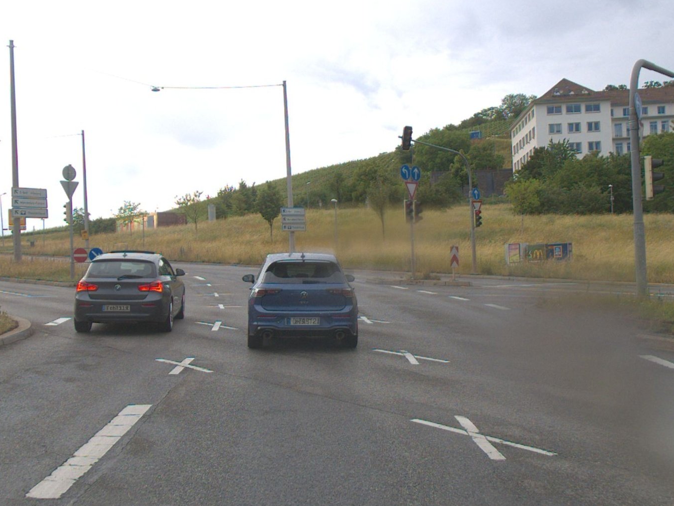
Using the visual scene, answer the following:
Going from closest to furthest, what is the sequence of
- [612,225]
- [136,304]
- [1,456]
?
1. [1,456]
2. [136,304]
3. [612,225]

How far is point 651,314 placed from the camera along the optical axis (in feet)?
45.2

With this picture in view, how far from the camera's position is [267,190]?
7331cm

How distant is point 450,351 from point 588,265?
85.1 ft

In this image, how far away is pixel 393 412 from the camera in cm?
789

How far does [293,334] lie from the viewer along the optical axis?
11661 millimetres

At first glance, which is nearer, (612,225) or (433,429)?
(433,429)

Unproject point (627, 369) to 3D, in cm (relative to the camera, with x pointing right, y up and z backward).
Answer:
(385, -147, -1078)

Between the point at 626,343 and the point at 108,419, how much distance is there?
872 cm

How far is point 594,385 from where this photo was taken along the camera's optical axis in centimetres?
955

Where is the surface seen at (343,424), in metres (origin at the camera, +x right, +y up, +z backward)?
(0.06, -1.50, -7.37)

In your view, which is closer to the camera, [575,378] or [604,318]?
[575,378]

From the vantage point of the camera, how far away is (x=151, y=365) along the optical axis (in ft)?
35.7

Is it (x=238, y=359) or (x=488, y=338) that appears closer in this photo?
(x=238, y=359)

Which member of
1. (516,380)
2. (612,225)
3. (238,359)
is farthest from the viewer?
(612,225)

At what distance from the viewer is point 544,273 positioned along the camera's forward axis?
3693cm

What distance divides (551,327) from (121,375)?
859 cm

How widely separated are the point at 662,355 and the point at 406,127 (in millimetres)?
25811

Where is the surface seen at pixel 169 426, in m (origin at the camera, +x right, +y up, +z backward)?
(-1.51, -1.49, -7.22)

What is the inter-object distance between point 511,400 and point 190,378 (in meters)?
3.89

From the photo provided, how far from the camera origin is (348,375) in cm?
1023

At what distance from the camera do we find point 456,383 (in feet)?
31.6

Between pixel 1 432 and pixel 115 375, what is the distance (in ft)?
10.2
